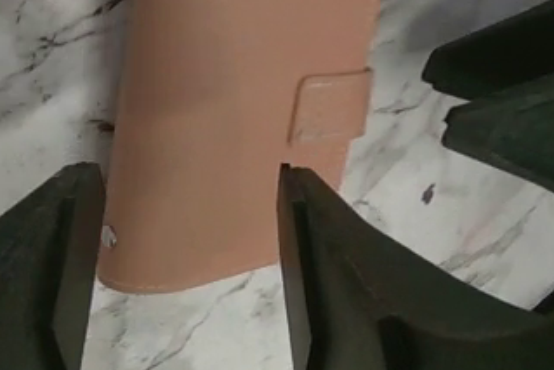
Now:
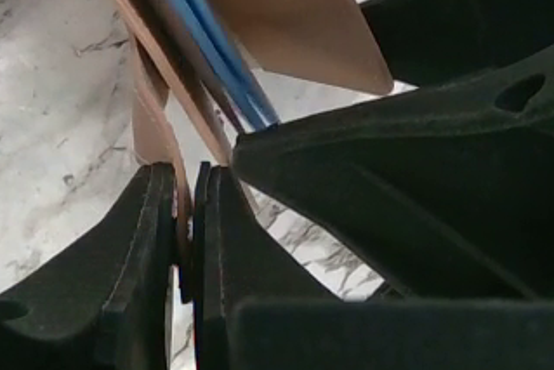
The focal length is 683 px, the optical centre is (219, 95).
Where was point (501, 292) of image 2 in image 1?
moved
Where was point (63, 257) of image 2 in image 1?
on the gripper
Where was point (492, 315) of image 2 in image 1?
on the gripper
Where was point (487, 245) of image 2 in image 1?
moved
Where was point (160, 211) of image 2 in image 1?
on the gripper
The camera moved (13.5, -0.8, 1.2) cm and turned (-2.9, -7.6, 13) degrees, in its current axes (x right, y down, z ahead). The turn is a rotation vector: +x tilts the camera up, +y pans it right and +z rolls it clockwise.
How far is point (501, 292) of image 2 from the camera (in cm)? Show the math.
Same point in image 1: it moved, so can't triangulate
Estimated depth ≈ 14.9 cm
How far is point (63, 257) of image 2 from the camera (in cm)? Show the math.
Same point in image 1: it moves with the camera, so can't triangulate
Estimated depth ≈ 9.2 cm
